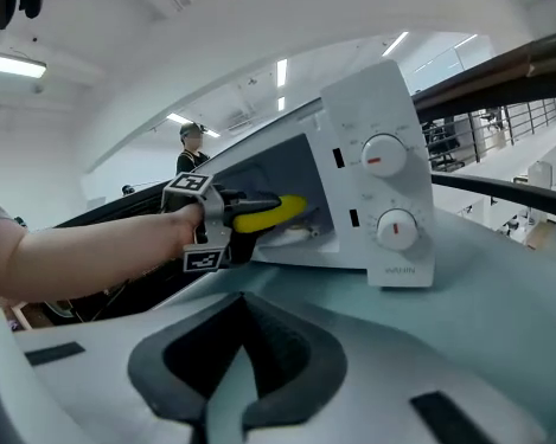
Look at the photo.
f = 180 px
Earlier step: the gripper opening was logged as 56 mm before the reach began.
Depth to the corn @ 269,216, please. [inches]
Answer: Its depth is about 11.6 inches.
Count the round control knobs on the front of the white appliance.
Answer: There are two round knobs.
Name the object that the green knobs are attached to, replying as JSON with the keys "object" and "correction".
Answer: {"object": "white microwave", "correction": "The knobs are white with red marks, not green."}
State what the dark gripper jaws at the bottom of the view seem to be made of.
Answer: They seem to be made of black rubber or plastic.
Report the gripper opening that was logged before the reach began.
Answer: 56 mm
